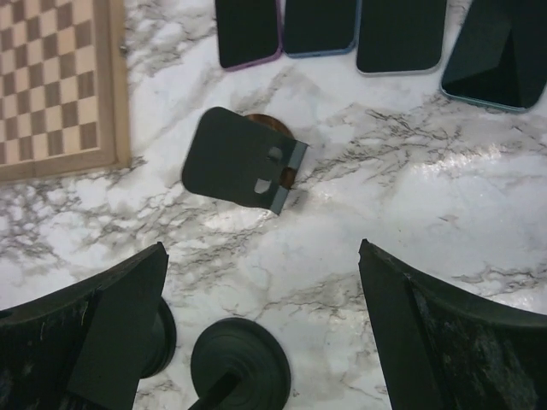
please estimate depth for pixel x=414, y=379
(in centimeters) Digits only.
9.0
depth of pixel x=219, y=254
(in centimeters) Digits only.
36.1
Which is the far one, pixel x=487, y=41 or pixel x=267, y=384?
pixel x=267, y=384
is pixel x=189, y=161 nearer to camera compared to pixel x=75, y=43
Yes
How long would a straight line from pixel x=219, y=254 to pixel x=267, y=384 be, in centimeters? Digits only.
13.7
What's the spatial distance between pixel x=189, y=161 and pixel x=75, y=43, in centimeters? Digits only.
29.7
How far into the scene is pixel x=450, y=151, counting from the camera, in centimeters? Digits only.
27.4
